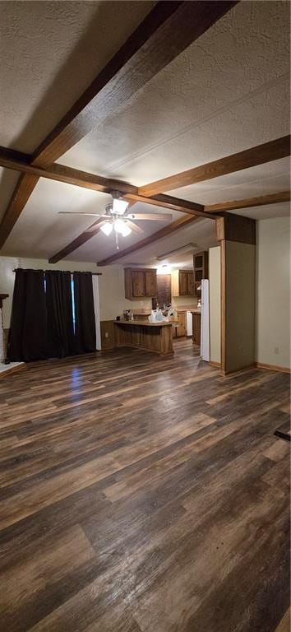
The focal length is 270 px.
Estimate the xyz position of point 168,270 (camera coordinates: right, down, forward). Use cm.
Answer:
(70, -142, 842)

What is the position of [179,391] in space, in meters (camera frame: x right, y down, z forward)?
(0.49, 1.08, 3.88)

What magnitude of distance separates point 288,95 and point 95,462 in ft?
9.94

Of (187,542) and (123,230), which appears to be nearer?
(187,542)

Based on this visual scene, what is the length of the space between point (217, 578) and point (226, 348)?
131 inches

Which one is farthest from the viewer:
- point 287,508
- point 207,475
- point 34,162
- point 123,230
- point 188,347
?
point 188,347

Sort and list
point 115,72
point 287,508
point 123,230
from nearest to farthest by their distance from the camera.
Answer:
point 115,72 < point 287,508 < point 123,230

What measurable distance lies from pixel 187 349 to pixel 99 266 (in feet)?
10.3

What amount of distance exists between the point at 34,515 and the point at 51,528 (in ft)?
0.60

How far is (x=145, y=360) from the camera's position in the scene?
5.82 m

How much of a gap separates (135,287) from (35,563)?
649 cm

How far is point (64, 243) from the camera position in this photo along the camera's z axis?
5.32m

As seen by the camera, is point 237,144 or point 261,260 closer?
point 237,144

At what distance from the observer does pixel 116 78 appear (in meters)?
1.48

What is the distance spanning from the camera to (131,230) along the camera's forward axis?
366 cm

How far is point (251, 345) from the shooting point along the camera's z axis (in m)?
4.94

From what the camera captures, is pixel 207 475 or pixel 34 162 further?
pixel 34 162

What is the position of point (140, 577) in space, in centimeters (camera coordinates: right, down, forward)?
(-3, 133, 138)

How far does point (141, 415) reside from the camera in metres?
3.16

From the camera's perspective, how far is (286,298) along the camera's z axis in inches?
179

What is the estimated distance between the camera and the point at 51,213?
388 cm

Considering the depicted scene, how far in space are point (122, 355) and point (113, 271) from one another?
2373 mm

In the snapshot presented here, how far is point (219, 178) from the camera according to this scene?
9.81ft
